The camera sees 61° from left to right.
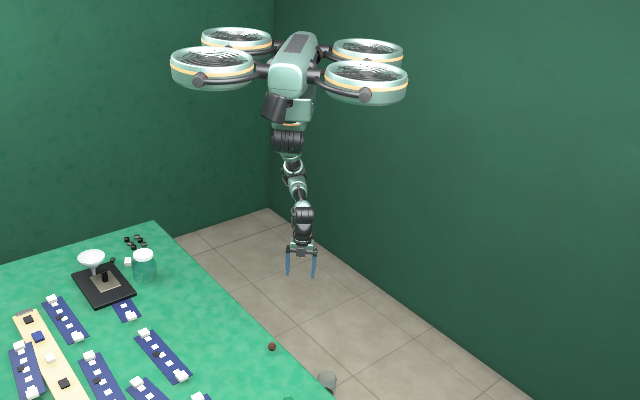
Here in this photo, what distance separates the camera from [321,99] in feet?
11.940

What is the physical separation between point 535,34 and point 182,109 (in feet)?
7.389

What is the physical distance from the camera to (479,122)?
2.732 meters

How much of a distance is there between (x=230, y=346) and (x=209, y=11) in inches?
89.75

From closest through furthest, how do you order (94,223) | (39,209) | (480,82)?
(480,82) → (39,209) → (94,223)

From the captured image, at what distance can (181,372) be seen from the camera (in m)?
1.933

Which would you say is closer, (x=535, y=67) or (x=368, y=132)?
(x=535, y=67)

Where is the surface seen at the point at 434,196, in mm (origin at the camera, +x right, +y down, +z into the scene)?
(649, -20, 3091)

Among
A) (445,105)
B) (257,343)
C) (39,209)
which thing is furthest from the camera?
(39,209)

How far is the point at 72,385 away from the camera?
1.862 m

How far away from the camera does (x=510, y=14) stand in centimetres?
245.7

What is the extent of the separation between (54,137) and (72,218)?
55.8cm

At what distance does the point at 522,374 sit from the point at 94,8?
121.61 inches

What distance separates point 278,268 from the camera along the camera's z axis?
3.801 m

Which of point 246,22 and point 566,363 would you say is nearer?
point 566,363

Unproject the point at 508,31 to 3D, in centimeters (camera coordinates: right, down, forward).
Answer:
(86.0, -76.8, 248.6)

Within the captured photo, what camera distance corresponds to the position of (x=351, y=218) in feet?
12.215

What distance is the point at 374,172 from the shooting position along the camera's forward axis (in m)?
3.425

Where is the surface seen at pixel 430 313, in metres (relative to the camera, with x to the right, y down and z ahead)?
(0.682, 0.701, 3.366)

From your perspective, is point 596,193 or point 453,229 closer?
point 596,193

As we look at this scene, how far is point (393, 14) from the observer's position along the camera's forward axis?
2.977m

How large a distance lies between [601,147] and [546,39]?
52.0cm

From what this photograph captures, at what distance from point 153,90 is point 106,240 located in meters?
1.201
